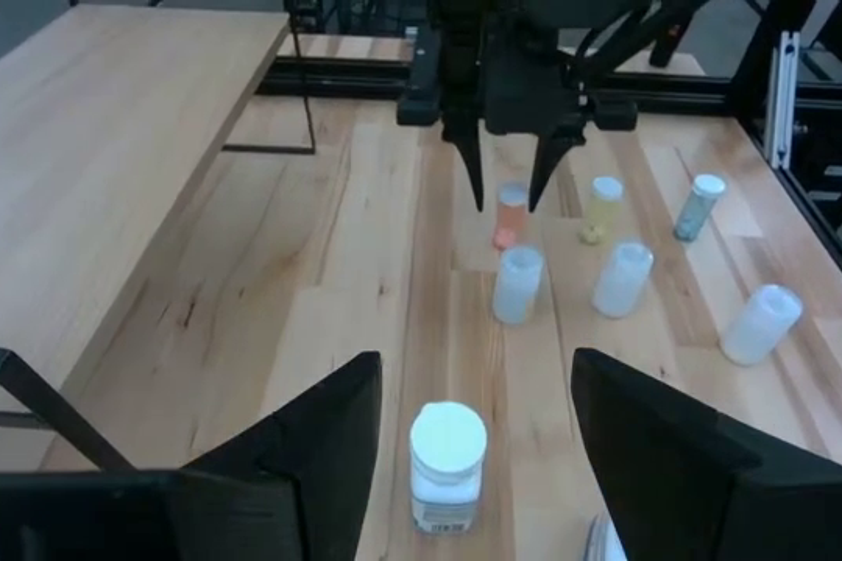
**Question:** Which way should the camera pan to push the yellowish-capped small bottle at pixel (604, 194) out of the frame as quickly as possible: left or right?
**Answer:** Left.

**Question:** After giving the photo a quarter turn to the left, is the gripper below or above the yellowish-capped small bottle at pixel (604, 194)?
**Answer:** Below.

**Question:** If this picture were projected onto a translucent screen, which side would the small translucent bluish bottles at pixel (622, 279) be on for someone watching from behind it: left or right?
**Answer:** Left.

